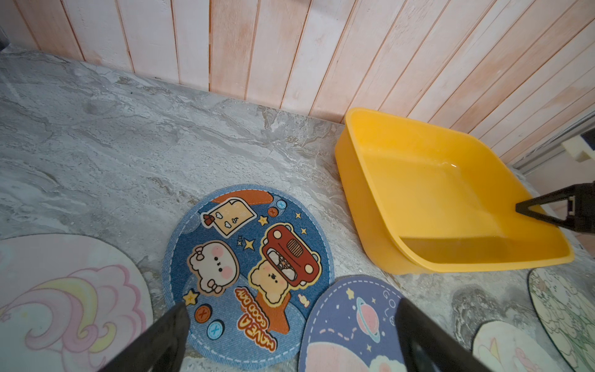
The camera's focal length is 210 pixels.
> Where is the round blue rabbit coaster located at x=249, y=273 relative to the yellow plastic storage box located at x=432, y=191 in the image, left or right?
left
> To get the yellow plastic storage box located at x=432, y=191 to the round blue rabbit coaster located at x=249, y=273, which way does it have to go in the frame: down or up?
down
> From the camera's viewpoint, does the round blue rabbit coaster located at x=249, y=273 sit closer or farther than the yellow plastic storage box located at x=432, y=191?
closer
